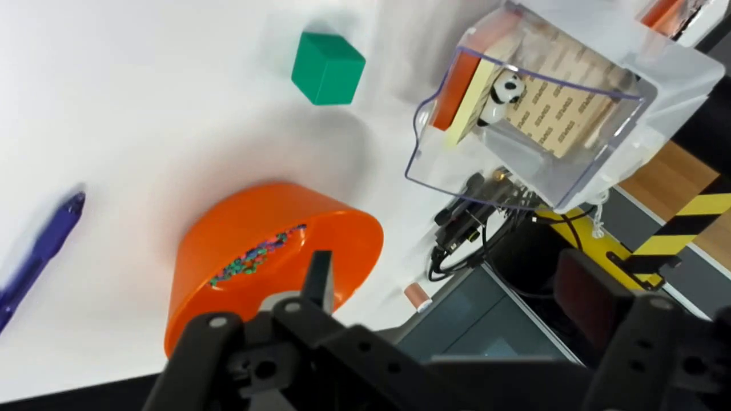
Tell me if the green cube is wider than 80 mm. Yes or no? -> No
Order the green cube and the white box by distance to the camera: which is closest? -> The green cube
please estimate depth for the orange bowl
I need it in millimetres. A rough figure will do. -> ~266 mm
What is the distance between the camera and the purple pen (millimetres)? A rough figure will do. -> ~226 mm
